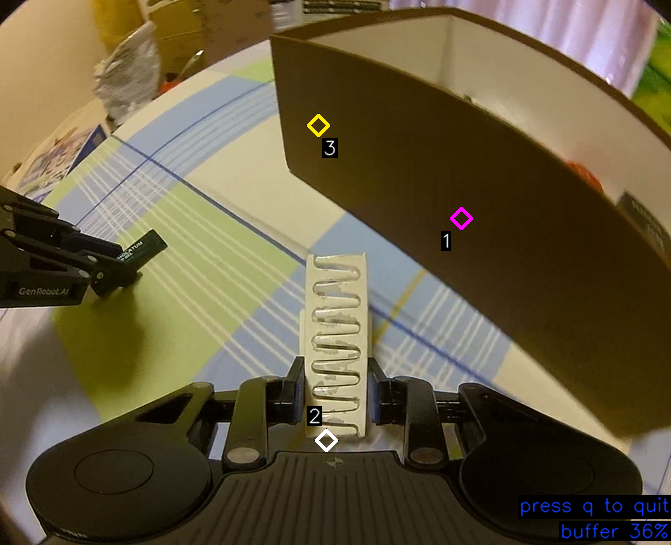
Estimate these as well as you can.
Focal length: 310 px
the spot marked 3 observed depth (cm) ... 16.4
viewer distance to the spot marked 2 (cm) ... 13.8
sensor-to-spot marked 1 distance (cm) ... 13.7
